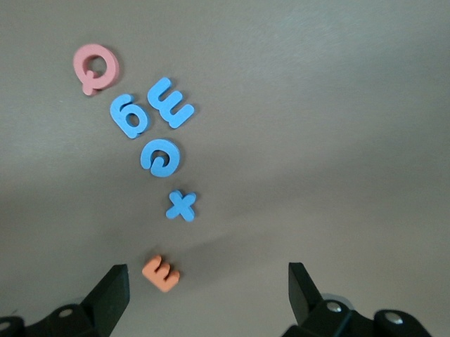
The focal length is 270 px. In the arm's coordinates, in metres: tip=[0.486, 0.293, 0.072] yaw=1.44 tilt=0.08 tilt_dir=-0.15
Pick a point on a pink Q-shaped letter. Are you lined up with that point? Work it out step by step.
Pink Q-shaped letter: at (93, 83)
Spot straight below the gripper: (213, 218)
Offset right in the picture ≈ -0.091 m
Offset up in the picture ≈ 0.116 m
Picture right, in the arm's axes = (cos(yaw), sin(yaw)) = (cos(1.44), sin(1.44)) = (0.130, 0.991)
Picture up, in the arm's axes = (-sin(yaw), cos(yaw)) = (-0.991, 0.130)
Move = offset right * picture right + offset up * picture up = -0.091 * (0.130, 0.991) + 0.116 * (-0.991, 0.130) = (-0.127, -0.075) m
New position = tip + move = (0.486, 0.293) + (-0.127, -0.075) = (0.359, 0.218) m
Distance to move = sqrt((-0.127)^2 + (-0.075)^2) = 0.147 m
Lined up (within 0.02 m)? 0.147 >= 0.02, so no
